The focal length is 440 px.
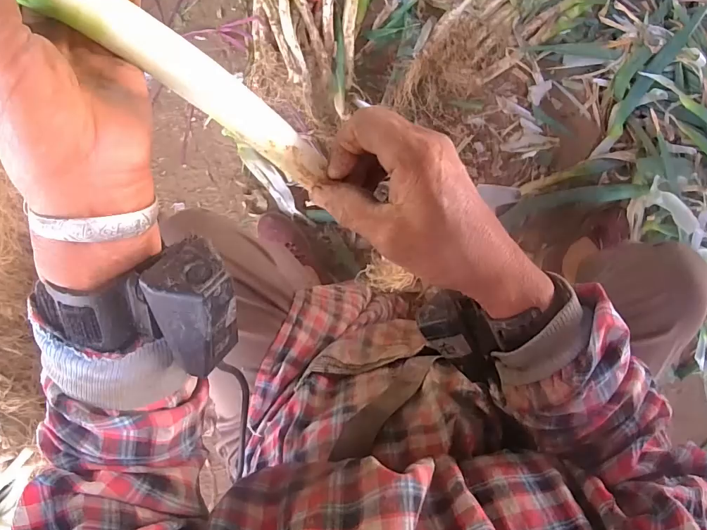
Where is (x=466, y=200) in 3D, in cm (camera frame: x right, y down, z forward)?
(6.3, -3.5, 23.4)

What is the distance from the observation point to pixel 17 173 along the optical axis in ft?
0.391

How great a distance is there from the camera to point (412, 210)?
23.1 cm

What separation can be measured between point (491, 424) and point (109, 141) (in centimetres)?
32.1

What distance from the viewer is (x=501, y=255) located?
23.4 centimetres

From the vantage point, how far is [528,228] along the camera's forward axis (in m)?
0.822

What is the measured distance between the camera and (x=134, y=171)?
0.503ft

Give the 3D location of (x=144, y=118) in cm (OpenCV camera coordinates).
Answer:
(-8.3, -5.9, 15.4)

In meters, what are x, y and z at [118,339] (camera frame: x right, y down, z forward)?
(-0.106, 0.035, 0.175)

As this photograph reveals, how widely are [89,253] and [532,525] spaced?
0.259m

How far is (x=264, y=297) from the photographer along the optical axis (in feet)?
1.554

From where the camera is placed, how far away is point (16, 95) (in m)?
0.106

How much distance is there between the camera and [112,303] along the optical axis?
166mm

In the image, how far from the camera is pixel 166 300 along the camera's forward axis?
0.504ft

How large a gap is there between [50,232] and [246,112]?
0.119 meters

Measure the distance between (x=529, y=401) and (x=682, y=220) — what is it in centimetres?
70.9

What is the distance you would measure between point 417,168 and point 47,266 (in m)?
0.186

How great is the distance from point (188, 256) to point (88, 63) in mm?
98
